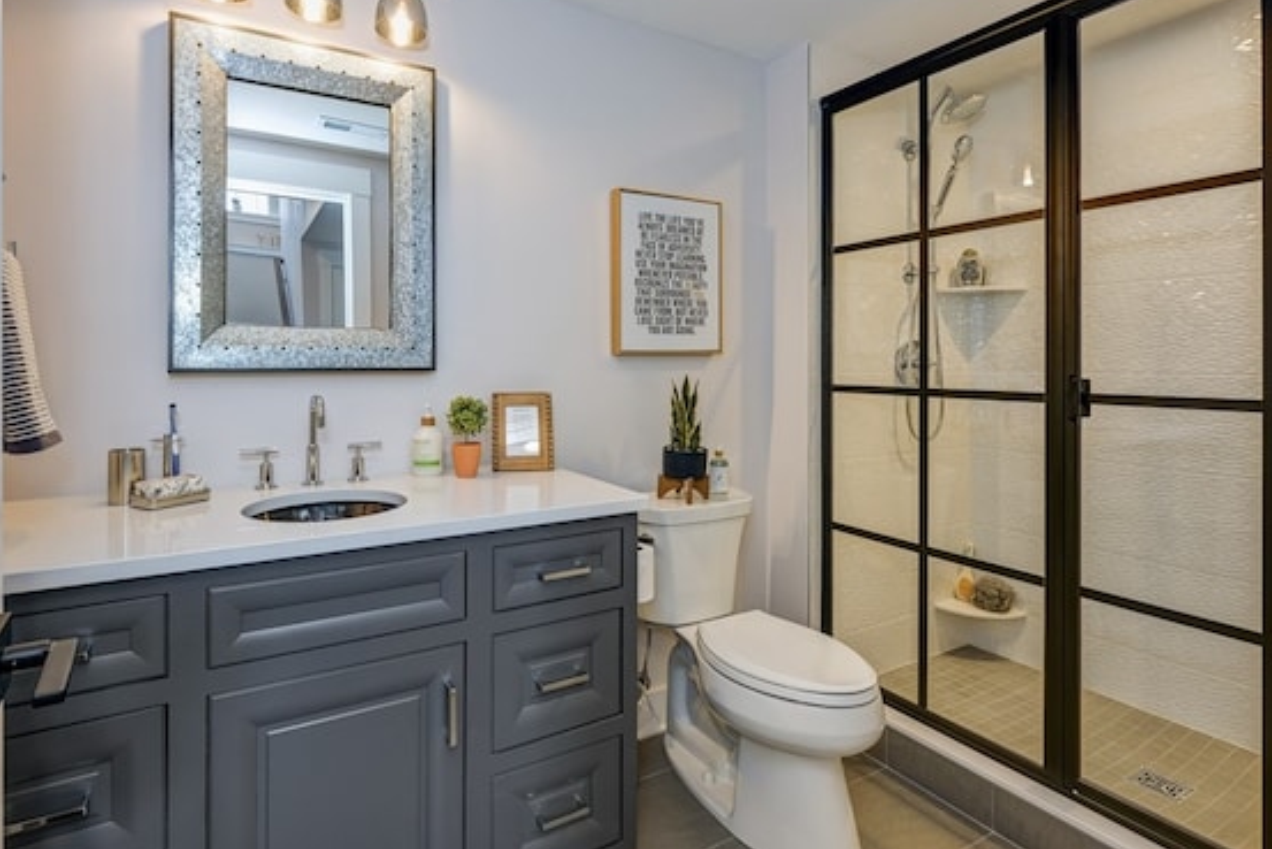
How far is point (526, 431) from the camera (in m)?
1.99
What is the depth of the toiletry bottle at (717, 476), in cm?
210.0
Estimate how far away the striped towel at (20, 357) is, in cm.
124.4
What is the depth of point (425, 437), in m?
1.84
